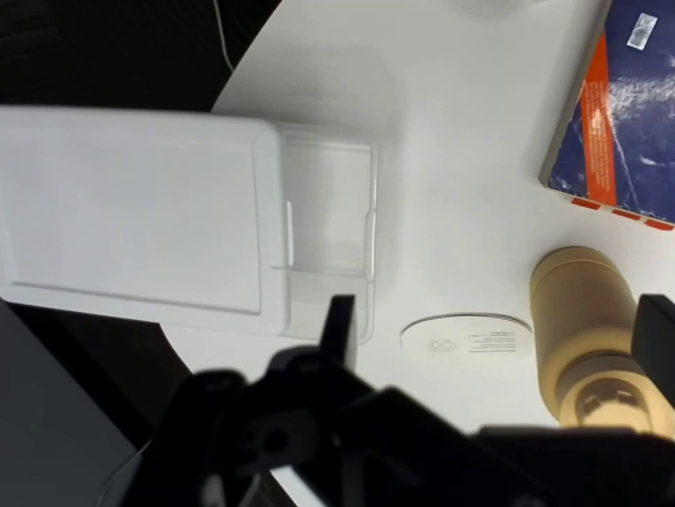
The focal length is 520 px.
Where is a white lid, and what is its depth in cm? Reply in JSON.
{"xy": [137, 219], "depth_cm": 48.0}
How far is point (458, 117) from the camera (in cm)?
53.1
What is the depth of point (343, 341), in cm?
12.9
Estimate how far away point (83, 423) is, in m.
1.627
